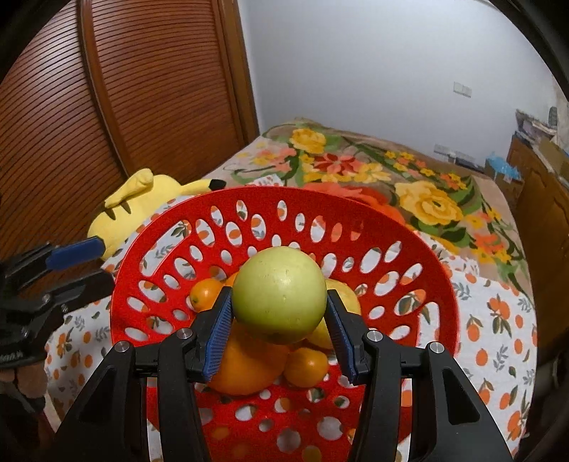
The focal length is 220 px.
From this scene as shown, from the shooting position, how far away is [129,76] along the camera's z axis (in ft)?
1.65

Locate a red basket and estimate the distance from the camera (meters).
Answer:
[125, 284], 0.146 meters

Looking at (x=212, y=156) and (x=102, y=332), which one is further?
(x=212, y=156)

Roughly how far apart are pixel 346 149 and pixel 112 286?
114.5 cm

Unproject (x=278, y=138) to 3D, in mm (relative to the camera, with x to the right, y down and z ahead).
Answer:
(2, -534, 1117)

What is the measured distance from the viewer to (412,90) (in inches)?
48.59

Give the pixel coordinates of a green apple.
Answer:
(281, 291)

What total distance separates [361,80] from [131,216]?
187.3 centimetres

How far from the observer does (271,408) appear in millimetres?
135

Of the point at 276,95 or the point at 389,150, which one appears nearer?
the point at 389,150

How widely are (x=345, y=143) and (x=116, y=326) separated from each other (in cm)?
121.2

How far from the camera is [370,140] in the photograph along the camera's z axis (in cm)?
107.5

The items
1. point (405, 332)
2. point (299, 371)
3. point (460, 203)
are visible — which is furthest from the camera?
point (460, 203)

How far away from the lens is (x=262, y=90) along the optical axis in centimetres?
182.9

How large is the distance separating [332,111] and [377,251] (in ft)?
6.24

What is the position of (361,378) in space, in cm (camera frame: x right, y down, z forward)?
(3.0, 5.1, 6.2)

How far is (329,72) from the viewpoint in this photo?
1.45 m

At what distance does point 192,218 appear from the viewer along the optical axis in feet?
0.68

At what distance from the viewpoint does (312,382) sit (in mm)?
143
